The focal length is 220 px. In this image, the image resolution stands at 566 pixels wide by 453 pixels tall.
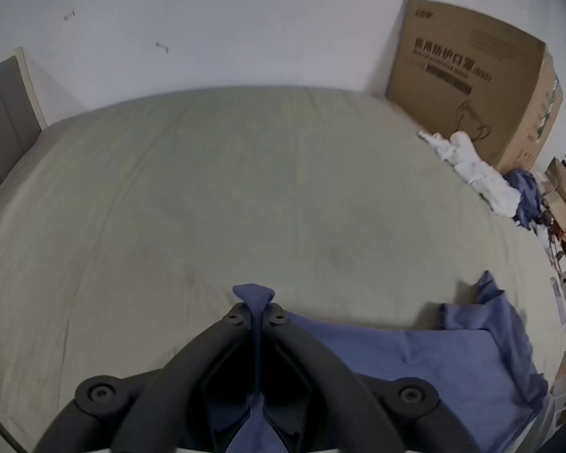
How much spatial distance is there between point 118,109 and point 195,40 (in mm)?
343

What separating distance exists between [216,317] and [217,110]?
0.504 m

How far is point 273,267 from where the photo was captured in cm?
25.5

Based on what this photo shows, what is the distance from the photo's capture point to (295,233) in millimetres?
289

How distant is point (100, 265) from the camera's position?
213 mm

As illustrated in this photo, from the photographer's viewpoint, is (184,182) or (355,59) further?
(355,59)

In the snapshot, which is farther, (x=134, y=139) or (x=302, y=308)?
(x=134, y=139)

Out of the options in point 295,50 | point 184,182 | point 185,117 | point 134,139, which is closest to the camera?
point 184,182

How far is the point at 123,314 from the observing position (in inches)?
7.38

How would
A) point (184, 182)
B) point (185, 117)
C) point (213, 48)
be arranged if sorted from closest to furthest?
1. point (184, 182)
2. point (185, 117)
3. point (213, 48)

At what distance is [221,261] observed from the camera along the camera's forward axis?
0.819ft

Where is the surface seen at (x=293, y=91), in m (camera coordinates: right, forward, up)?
(0.046, 0.654, 0.457)

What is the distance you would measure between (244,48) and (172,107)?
1.089 feet

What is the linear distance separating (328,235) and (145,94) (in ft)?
2.576

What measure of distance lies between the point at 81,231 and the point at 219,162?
261mm

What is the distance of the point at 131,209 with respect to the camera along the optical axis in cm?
27.4

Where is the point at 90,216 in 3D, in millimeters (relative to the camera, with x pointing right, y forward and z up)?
(-297, 253, 10)

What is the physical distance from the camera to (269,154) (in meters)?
0.392

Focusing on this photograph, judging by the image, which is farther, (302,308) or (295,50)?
(295,50)

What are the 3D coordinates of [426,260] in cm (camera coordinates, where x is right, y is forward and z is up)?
(21.8, 28.8, -5.4)

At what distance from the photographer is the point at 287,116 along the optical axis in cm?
51.3

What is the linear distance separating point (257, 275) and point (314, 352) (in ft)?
0.588

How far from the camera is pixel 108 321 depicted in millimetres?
177
